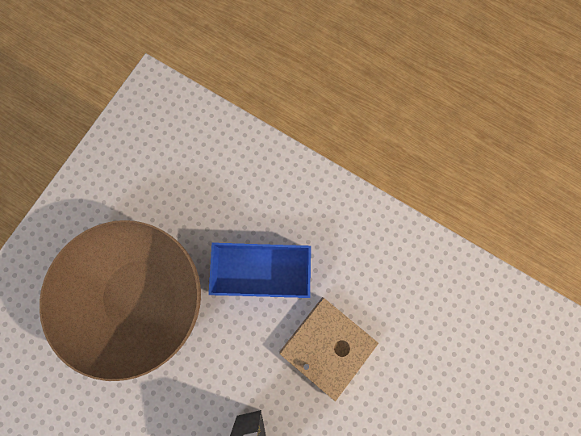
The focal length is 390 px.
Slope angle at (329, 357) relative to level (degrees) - 0°
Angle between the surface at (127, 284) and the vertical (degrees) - 90°
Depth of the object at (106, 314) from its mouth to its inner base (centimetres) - 6.3 cm
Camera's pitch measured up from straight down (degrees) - 10°
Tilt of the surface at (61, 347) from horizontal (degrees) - 84°
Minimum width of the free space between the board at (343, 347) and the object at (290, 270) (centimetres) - 1.5 cm
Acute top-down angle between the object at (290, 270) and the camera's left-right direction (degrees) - 2°
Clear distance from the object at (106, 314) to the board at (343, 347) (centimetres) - 11.0 cm
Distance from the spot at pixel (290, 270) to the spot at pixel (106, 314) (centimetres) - 24.1 cm
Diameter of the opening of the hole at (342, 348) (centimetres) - 2.0 cm
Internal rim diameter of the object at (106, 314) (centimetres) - 17.4 cm
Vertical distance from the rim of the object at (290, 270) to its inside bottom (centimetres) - 4.0 cm
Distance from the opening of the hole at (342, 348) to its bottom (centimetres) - 1.3 cm
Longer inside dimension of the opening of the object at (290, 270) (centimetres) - 11.7 cm
